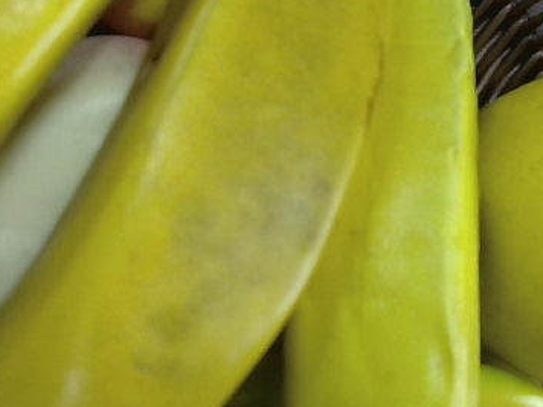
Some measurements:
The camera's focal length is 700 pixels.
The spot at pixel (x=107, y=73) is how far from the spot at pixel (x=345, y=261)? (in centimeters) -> Somewhere around 5.6 cm.
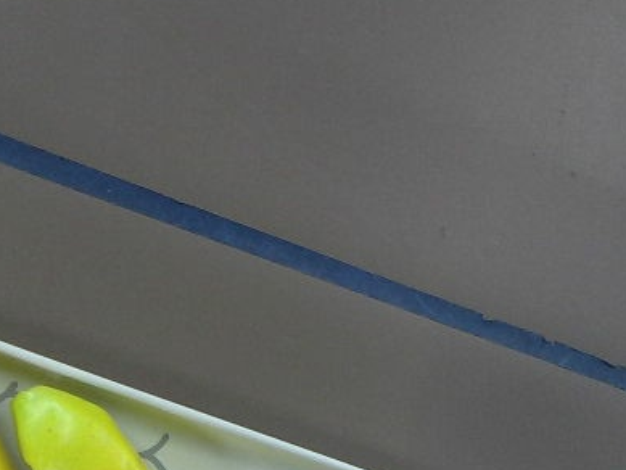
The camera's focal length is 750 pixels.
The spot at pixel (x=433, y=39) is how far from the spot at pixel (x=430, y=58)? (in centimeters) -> Somewhere around 0.9 cm.
